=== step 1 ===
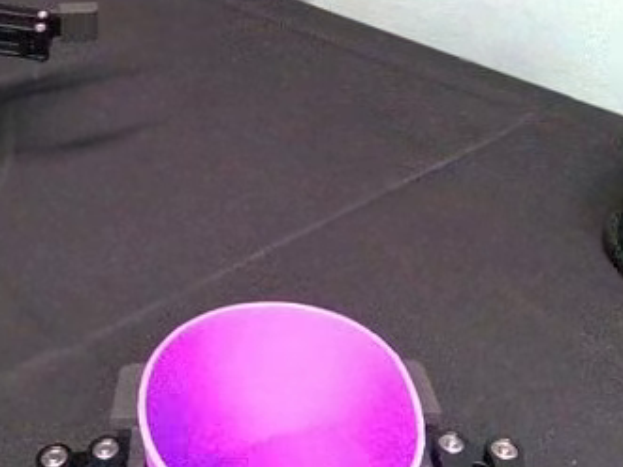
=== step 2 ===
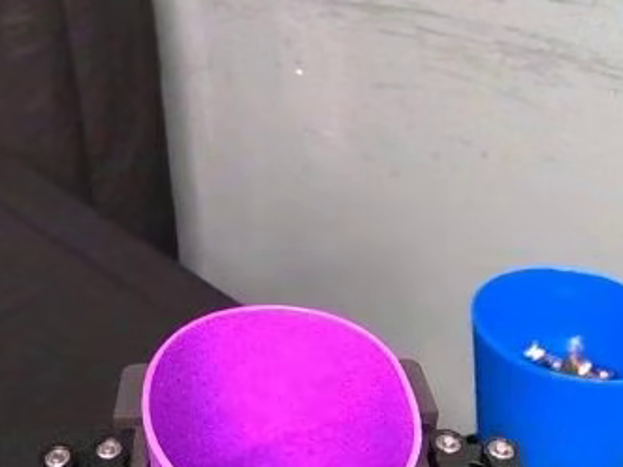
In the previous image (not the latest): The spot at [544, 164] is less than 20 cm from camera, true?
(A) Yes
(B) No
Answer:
(B) No
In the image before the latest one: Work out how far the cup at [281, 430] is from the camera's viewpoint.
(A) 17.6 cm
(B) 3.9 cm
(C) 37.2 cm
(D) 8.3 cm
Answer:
(A) 17.6 cm
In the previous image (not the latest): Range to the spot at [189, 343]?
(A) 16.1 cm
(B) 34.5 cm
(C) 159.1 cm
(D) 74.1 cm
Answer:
(A) 16.1 cm
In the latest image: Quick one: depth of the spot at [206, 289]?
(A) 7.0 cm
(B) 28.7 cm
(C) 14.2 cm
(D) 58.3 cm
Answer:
(D) 58.3 cm
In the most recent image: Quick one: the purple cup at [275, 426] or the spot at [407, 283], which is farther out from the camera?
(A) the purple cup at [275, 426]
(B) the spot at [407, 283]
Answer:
(B) the spot at [407, 283]
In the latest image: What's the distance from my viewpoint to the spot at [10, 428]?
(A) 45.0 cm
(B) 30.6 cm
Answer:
(A) 45.0 cm
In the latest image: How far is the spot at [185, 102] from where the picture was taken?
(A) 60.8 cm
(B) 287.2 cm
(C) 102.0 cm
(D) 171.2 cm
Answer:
(C) 102.0 cm
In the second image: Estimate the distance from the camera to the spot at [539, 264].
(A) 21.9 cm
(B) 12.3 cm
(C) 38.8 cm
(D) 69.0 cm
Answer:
(D) 69.0 cm
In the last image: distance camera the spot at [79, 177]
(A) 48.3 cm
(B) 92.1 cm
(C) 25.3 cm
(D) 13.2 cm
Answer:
(B) 92.1 cm
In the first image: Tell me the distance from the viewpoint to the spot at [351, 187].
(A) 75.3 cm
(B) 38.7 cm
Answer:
(B) 38.7 cm
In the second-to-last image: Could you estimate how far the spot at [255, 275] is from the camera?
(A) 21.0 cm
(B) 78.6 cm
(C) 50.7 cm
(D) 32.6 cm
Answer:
(D) 32.6 cm
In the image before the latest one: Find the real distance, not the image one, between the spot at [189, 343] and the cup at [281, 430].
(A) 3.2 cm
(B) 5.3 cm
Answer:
(A) 3.2 cm
